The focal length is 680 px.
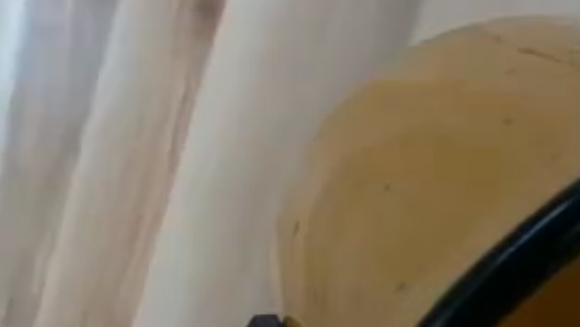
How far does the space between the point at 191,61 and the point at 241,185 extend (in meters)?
0.059

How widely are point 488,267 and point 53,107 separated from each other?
265mm

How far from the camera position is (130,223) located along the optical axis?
1.012ft

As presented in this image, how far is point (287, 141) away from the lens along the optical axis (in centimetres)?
31.2

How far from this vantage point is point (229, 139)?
0.309 meters

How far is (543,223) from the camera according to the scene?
66 mm

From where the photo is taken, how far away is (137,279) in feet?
1.023

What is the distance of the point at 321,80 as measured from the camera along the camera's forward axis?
1.018ft

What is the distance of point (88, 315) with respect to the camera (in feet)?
1.021

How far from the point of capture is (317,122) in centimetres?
31.2

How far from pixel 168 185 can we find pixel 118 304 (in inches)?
2.45

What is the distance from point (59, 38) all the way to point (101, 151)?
0.171 ft

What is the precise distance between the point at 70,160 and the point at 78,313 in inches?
2.86

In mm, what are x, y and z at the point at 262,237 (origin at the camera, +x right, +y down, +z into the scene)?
(-13, 35, 316)

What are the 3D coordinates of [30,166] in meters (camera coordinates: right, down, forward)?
(-0.118, 0.001, 0.300)

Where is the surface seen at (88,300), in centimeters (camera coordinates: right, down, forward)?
(-9.5, 6.5, 31.0)

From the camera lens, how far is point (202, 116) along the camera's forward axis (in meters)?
0.306
